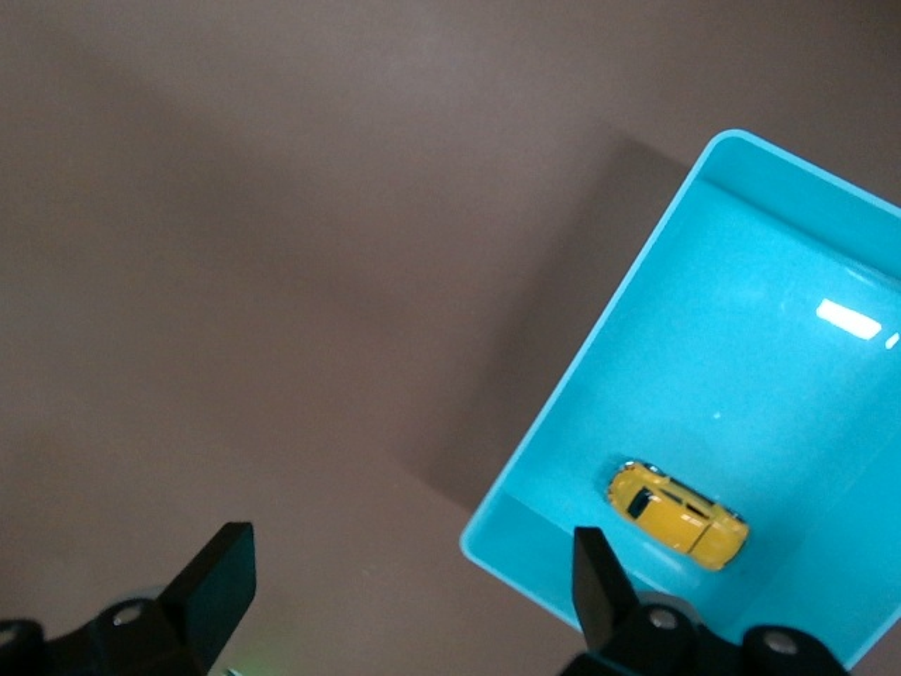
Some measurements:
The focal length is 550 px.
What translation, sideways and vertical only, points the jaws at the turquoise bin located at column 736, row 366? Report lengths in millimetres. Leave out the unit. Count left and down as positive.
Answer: -225, -12
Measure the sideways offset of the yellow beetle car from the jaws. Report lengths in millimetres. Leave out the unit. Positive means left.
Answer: -162
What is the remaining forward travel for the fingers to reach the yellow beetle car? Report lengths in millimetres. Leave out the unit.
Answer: 238
